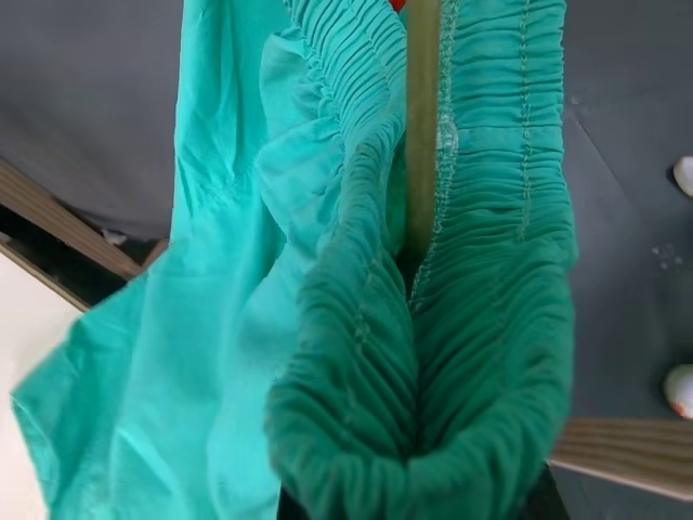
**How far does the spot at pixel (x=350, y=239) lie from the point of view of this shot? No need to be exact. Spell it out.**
seven centimetres

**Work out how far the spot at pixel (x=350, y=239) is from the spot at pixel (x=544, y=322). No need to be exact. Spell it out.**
four centimetres

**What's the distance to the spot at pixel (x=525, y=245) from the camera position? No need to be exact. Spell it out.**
eight centimetres

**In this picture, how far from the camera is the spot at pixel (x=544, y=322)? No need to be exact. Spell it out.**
seven centimetres

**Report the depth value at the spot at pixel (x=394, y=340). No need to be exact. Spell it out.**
seven centimetres

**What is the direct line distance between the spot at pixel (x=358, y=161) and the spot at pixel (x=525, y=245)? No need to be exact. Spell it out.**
four centimetres

